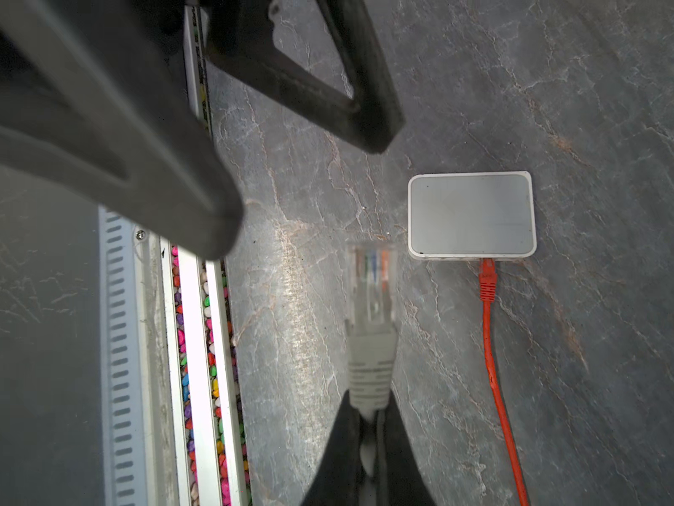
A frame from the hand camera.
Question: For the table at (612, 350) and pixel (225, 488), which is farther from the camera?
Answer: pixel (225, 488)

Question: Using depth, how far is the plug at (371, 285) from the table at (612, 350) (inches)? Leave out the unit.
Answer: 10.5

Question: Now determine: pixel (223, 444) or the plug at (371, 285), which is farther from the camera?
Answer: pixel (223, 444)

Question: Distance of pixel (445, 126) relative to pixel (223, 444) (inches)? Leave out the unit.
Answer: 13.8

